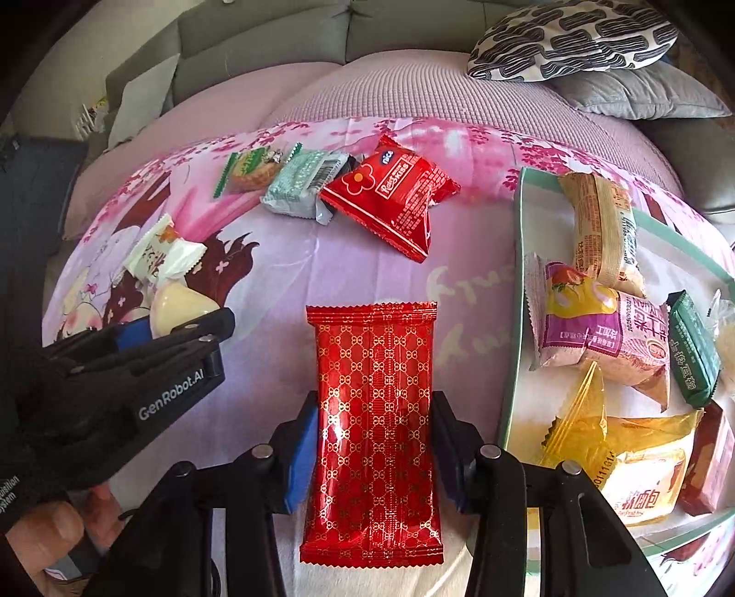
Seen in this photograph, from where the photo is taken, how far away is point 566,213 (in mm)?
170

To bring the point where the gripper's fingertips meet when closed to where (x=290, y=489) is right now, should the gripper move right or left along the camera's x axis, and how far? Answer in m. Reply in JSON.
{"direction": "left", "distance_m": 0.024}

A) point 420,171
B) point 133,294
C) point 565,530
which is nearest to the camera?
point 565,530

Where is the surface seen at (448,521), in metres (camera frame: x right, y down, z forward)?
(0.035, 0.090, 0.103)

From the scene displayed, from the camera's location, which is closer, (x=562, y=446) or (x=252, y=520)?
(x=252, y=520)

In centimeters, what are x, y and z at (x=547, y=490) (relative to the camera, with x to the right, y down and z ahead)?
(5.2, 4.9, 6.1)

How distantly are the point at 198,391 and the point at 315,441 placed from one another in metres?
0.047

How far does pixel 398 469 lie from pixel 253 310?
12.4cm

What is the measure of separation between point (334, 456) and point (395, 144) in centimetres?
20.3

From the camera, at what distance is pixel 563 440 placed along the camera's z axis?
8.3 centimetres

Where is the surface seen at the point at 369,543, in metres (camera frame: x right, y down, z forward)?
(-0.001, 0.080, 0.081)

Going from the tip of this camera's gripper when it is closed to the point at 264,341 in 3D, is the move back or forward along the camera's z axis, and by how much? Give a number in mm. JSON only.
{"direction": "forward", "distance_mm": 24}

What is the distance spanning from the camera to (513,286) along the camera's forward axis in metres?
0.151

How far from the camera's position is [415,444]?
0.102 metres

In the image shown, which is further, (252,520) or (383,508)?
(383,508)

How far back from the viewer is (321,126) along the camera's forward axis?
0.259 m

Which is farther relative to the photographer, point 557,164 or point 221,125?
point 221,125

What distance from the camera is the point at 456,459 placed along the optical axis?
0.245ft

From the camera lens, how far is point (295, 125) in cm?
27.3

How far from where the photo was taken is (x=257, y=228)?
0.641 feet

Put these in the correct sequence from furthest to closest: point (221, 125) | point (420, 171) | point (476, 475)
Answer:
point (221, 125), point (420, 171), point (476, 475)

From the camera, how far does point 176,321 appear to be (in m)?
0.138

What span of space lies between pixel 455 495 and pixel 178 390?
94mm

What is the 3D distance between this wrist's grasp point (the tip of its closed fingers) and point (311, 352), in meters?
0.044

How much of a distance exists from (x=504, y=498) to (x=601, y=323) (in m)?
0.089

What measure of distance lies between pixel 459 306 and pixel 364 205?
80mm

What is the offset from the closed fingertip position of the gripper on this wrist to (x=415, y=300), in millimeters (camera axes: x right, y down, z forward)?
(22, -49, 23)
